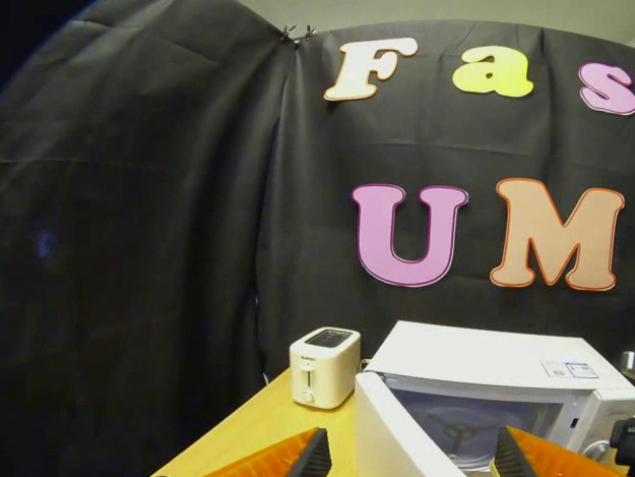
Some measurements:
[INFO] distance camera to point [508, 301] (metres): 0.679
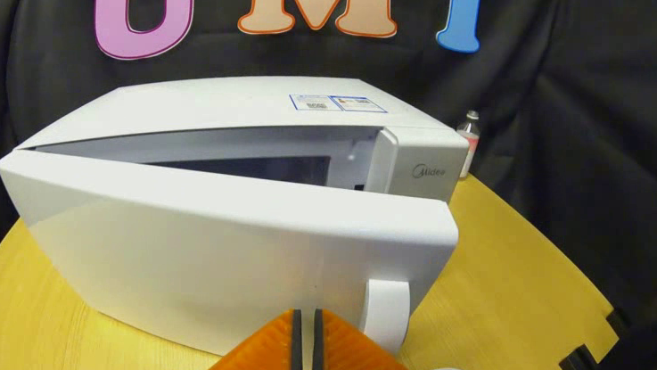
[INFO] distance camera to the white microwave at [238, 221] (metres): 0.115
